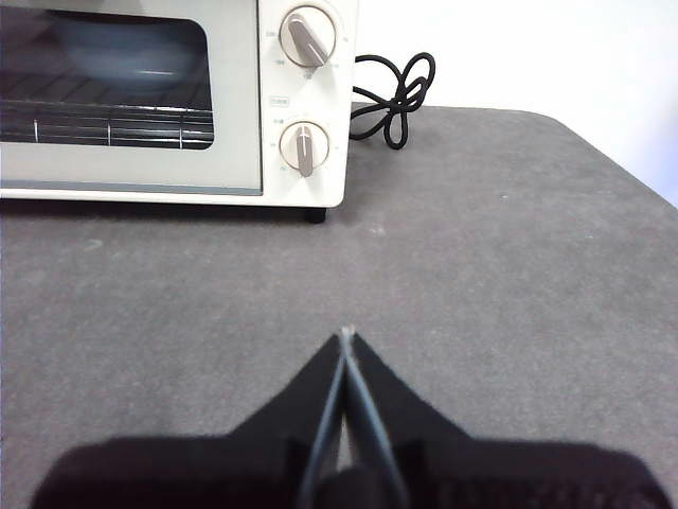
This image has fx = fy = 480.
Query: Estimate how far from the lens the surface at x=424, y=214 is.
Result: The range from the camera to the surface at x=424, y=214 is 0.450 metres.
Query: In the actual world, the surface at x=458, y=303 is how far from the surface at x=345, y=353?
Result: Going straight from the surface at x=458, y=303 to the surface at x=345, y=353 covers 0.243 metres.
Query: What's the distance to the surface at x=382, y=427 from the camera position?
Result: From where the picture was taken, the surface at x=382, y=427 is about 0.082 metres away.
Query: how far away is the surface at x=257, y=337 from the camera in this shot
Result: Along the camera's viewing axis, the surface at x=257, y=337 is 0.294 metres out.
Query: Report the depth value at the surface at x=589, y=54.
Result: From the lens, the surface at x=589, y=54 is about 0.718 metres away.
